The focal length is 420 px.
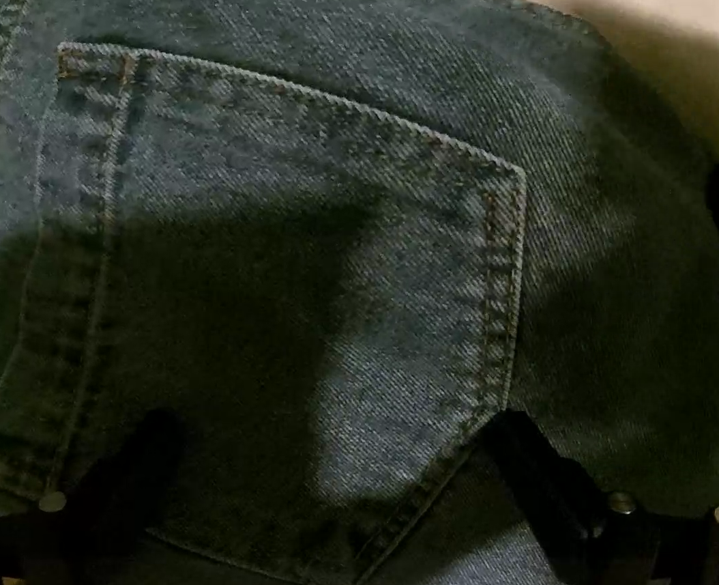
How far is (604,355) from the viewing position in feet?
0.380

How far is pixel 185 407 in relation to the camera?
0.101 m

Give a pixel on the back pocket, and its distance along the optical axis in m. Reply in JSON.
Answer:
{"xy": [277, 269], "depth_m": 0.102}

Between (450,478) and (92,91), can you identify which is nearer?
(92,91)

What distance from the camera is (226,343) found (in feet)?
0.338

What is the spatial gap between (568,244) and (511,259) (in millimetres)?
20

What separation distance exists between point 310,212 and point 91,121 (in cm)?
6.5

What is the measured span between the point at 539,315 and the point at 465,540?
74mm

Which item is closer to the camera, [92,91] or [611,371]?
[92,91]

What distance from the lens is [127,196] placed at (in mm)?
93

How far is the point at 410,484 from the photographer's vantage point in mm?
109

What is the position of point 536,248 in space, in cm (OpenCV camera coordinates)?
(4.9, -1.2, 10.9)

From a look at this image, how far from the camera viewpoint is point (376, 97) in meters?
0.094

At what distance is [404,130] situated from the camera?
96mm

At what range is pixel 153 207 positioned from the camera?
0.310 feet

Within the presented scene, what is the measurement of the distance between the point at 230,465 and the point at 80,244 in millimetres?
73

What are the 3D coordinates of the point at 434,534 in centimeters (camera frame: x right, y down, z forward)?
(2.4, 7.4, 11.2)
